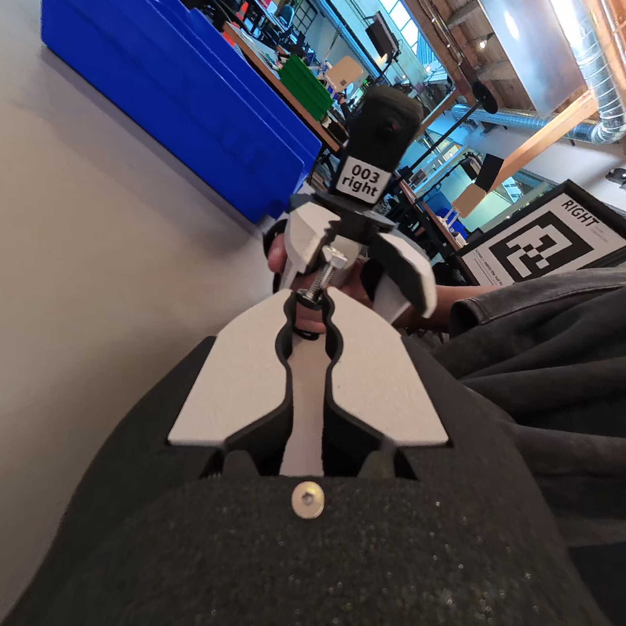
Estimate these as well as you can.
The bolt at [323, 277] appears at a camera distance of 13 cm.
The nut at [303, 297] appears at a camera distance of 13 cm.
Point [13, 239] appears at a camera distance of 15 cm.
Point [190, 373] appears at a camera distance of 8 cm.
